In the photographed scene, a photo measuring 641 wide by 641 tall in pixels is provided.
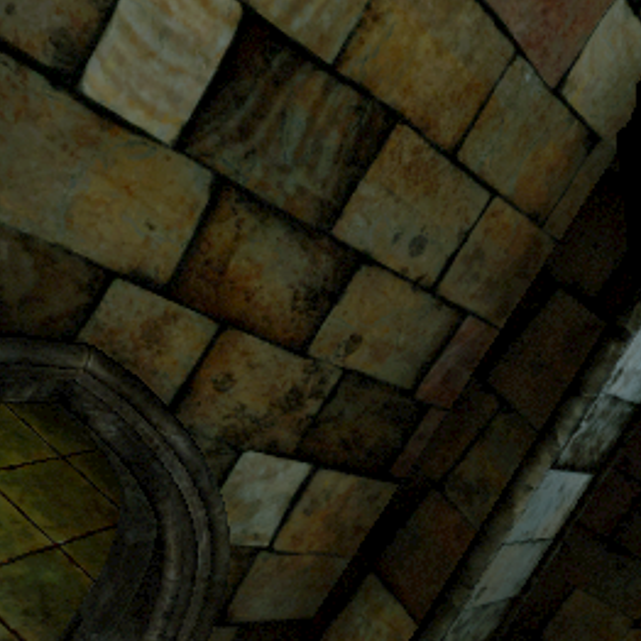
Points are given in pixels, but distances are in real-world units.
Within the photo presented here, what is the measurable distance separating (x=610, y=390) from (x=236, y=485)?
1634 mm

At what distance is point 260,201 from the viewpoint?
8.60 ft

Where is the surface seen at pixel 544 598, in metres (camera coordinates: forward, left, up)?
(5.14, -1.57, -1.96)

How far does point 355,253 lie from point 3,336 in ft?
3.76

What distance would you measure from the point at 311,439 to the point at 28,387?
1074mm

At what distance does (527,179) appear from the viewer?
3.09m

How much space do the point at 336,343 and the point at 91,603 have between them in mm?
1607

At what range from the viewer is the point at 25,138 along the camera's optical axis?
7.74 feet

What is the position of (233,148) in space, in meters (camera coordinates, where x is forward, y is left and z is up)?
(2.53, 0.24, 0.50)

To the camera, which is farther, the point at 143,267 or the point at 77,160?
the point at 143,267

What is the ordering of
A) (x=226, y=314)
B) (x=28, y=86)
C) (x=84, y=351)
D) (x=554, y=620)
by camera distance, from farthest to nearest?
1. (x=554, y=620)
2. (x=226, y=314)
3. (x=84, y=351)
4. (x=28, y=86)

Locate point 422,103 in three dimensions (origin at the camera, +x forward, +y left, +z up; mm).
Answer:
(2693, -352, 696)

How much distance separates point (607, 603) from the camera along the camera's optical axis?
16.9 feet

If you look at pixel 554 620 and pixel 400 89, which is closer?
pixel 400 89

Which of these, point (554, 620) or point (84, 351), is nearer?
point (84, 351)

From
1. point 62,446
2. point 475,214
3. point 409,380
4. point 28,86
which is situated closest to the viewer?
point 28,86

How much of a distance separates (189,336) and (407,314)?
0.87 m

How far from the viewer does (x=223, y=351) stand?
2.79m

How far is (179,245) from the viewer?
102 inches

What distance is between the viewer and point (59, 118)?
237cm

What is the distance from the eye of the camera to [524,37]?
2.77 m

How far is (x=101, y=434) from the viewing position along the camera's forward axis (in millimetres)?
2727

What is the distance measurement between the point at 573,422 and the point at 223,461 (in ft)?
4.60
